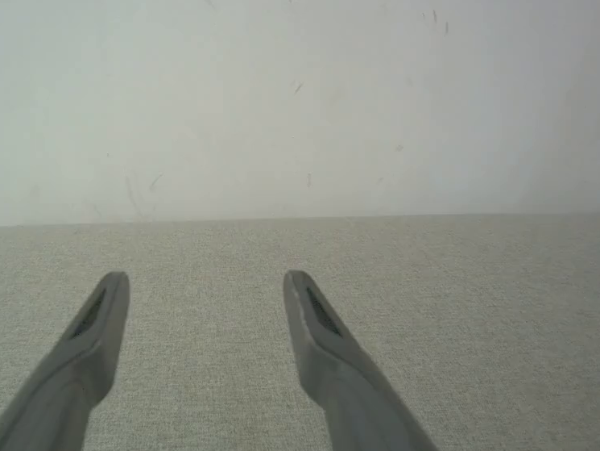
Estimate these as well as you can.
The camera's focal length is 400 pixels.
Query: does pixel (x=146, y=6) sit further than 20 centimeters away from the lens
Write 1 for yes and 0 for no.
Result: 1
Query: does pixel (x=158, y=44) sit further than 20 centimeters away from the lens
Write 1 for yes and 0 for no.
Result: 1
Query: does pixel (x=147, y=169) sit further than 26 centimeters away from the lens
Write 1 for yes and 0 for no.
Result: 1
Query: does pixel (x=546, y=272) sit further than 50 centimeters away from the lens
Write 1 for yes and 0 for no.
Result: 0
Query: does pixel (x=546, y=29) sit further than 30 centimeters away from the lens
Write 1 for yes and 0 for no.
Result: 1
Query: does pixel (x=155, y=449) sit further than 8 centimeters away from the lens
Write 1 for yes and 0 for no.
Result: 1
